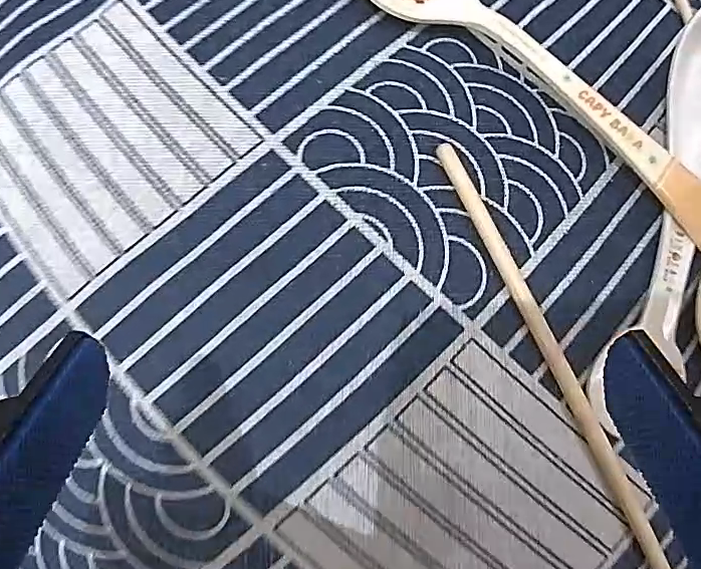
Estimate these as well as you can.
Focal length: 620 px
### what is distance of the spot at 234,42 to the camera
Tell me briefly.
About 17 centimeters.

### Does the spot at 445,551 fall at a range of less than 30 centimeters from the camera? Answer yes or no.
yes

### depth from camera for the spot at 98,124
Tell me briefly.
Estimated at 16 centimeters.

